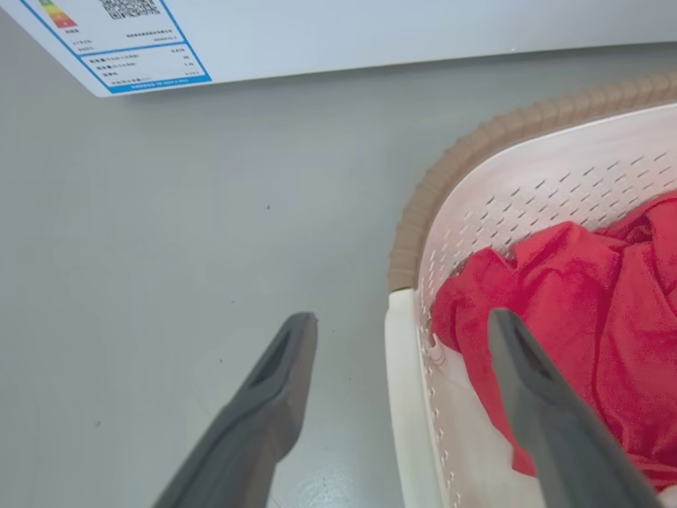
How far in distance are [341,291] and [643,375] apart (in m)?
0.188

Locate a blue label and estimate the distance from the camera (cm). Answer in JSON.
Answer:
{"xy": [103, 16], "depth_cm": 25.8}

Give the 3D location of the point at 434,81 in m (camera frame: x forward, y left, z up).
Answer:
(0.322, -0.071, 0.126)

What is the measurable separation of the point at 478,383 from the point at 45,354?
27.9 centimetres

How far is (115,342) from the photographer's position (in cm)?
30.4

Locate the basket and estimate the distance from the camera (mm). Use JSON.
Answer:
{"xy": [554, 113], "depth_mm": 160}

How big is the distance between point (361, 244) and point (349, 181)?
0.150 feet

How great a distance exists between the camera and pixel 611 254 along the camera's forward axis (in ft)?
0.765

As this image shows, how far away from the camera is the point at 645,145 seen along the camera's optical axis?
0.599ft

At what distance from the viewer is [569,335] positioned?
0.238 meters

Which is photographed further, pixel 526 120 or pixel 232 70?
pixel 232 70

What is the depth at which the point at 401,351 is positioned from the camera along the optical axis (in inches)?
5.32

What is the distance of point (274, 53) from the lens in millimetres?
293

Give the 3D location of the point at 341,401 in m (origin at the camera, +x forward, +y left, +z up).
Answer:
(0.278, -0.002, -0.095)

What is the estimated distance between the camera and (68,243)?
323 millimetres

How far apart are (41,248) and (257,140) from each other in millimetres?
161

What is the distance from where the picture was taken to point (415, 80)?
1.061 ft

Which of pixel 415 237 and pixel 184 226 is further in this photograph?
pixel 184 226
